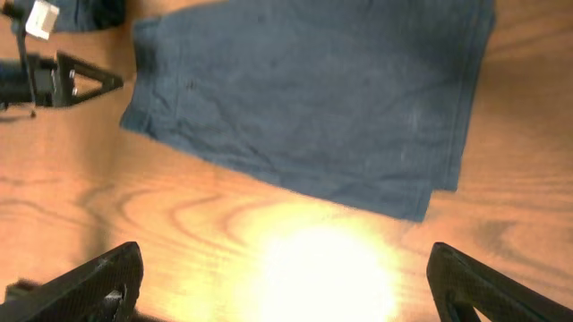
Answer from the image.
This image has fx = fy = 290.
**Question:** How much further along its pointing direction must the tool tip go to reach the level of the cloth seen at (309, 90)? Give it in centimeters. Number only.
**Answer:** 33.2

**Question:** Do I correct left or right to get aligned with the cloth seen at (309, 90)?
**Answer:** right

